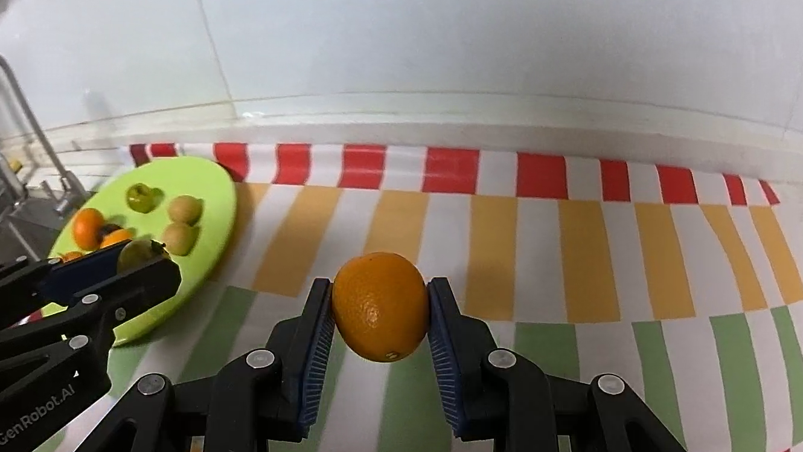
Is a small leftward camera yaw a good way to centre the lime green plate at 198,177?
yes
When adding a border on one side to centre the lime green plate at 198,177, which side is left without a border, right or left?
right
